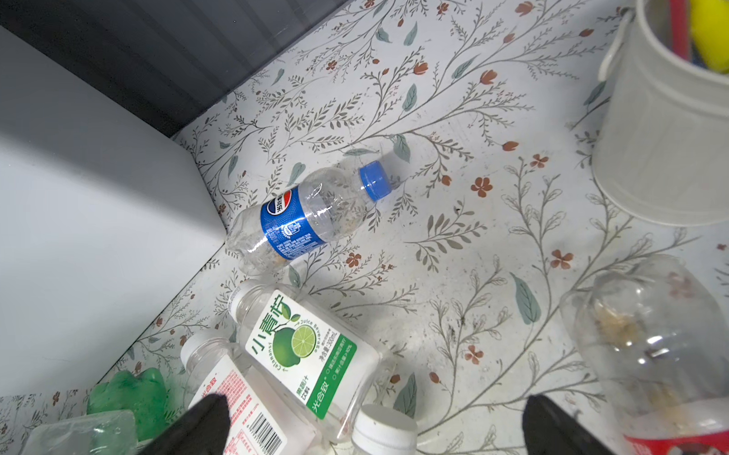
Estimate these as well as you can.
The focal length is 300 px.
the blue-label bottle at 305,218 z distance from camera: 25.9 cm
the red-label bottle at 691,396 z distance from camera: 11.7 cm
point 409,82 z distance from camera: 32.4 cm
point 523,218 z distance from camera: 22.6 cm
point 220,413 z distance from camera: 9.0 cm
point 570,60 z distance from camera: 25.0 cm
